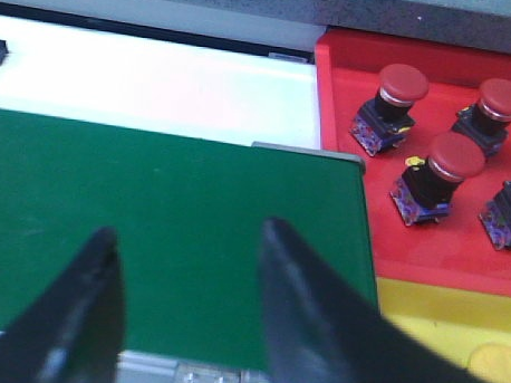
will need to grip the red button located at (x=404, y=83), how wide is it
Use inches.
1.4in.

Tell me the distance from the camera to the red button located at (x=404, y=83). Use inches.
16.6in.

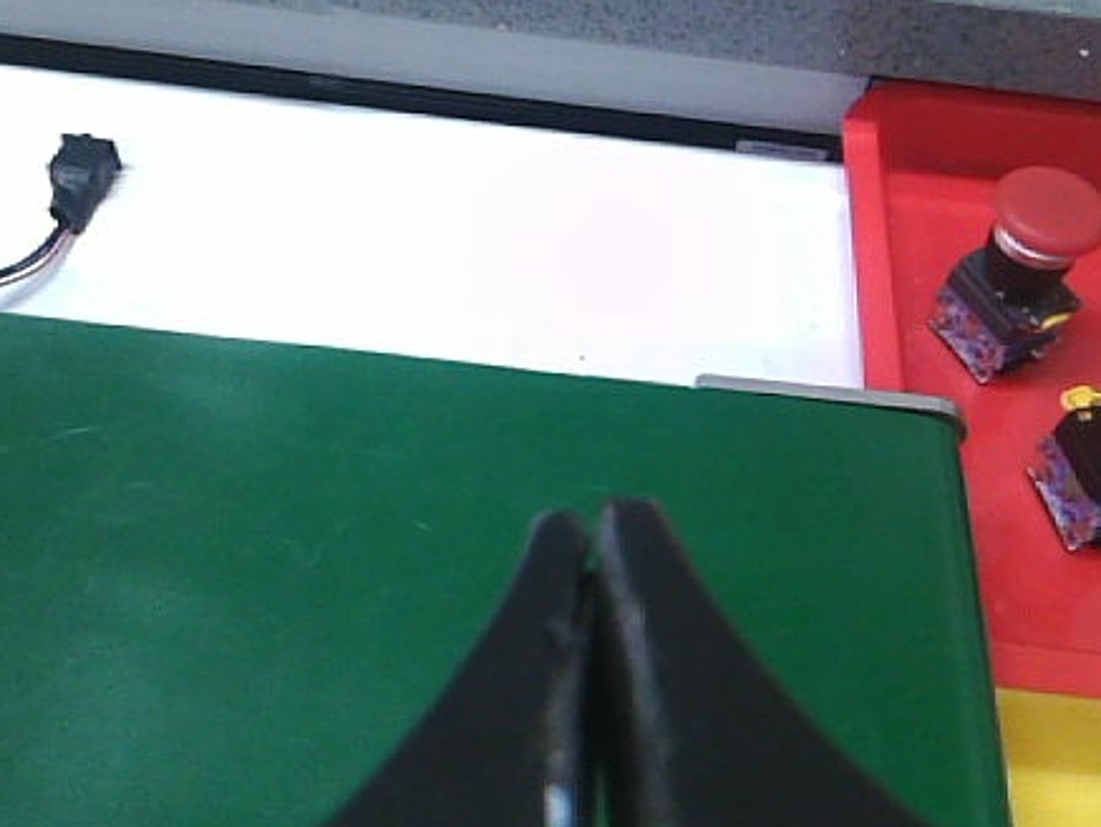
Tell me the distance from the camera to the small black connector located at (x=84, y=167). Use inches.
18.8in.

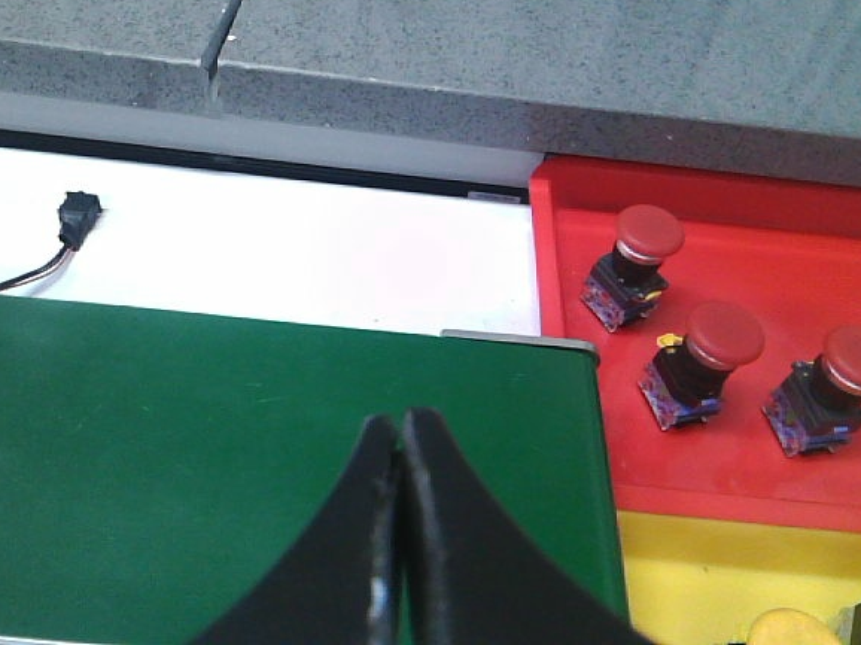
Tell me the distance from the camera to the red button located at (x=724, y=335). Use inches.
14.2in.

